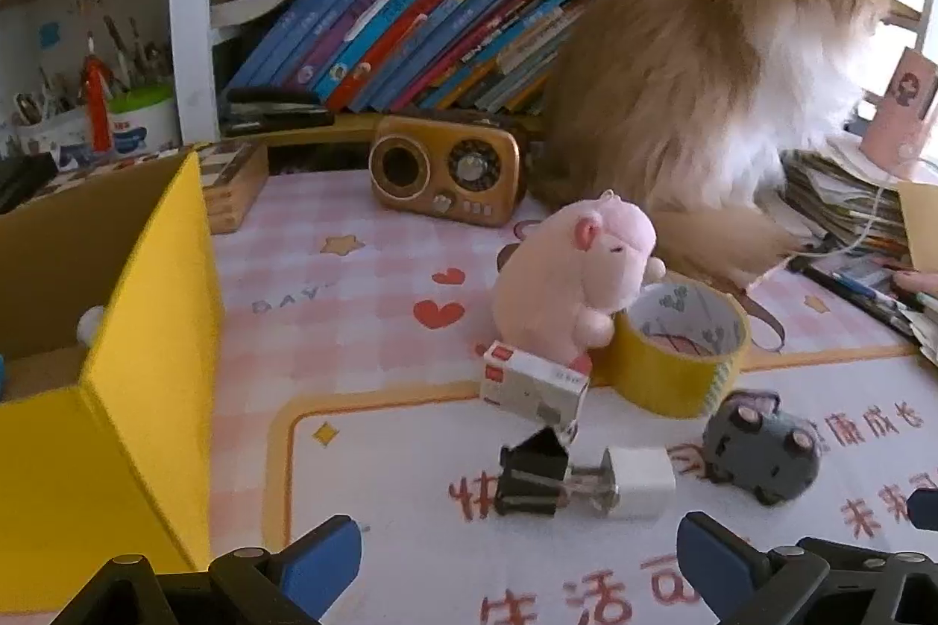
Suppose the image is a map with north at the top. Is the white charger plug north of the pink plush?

No.

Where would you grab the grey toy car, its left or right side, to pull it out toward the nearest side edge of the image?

Right.

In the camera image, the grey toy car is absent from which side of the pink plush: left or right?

Left.

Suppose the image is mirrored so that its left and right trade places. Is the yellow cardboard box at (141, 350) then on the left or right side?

Right.

